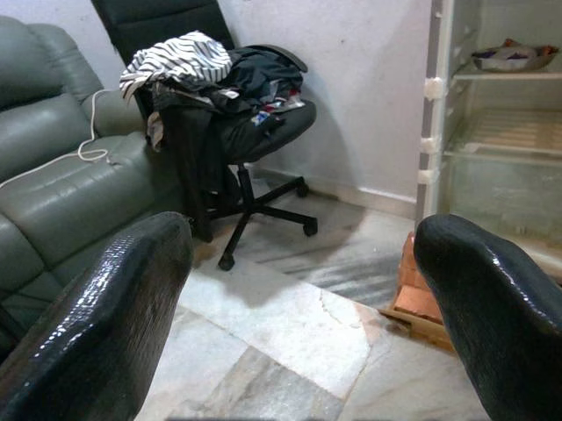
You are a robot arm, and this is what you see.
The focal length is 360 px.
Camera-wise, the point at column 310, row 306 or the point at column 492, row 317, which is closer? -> It looks like the point at column 492, row 317 is nearer.
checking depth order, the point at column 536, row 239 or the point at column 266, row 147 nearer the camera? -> The point at column 536, row 239, by the look of it.
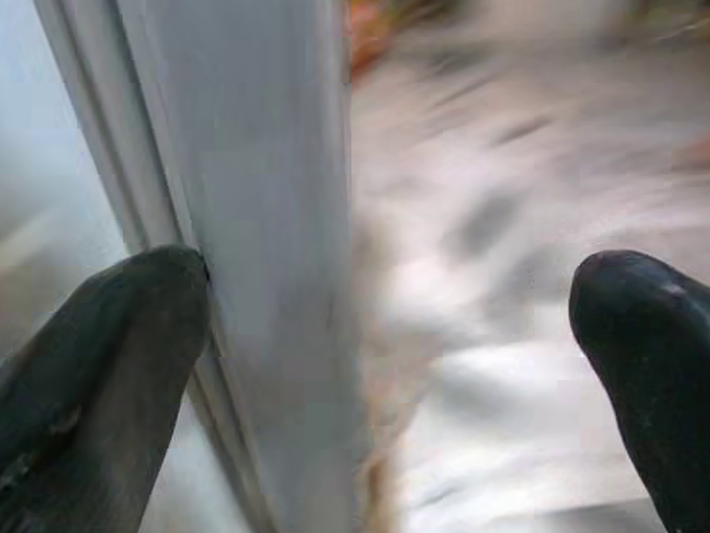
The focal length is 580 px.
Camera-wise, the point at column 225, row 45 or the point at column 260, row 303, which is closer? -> It looks like the point at column 225, row 45 is nearer.
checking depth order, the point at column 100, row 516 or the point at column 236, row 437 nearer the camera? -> The point at column 100, row 516, by the look of it.
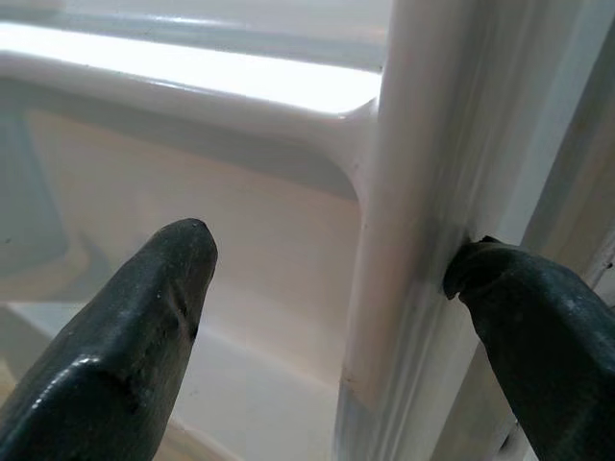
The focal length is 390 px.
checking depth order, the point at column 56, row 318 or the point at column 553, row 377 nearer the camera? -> The point at column 553, row 377, by the look of it.
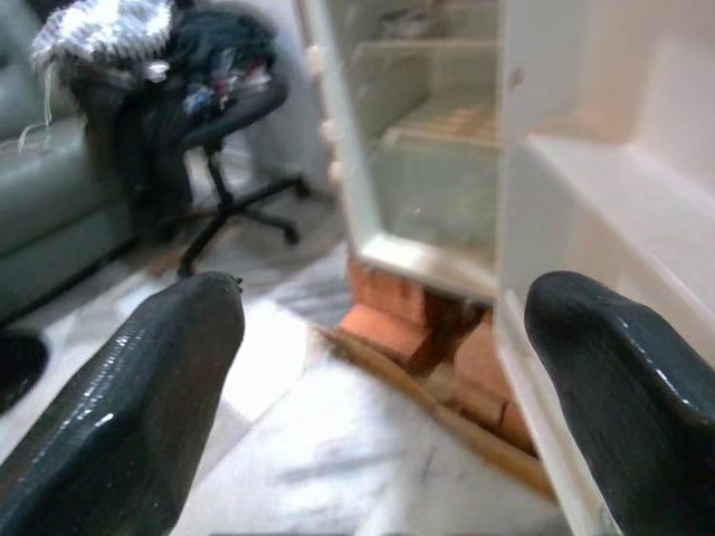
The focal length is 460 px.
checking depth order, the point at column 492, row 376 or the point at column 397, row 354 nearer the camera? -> The point at column 492, row 376, by the look of it.
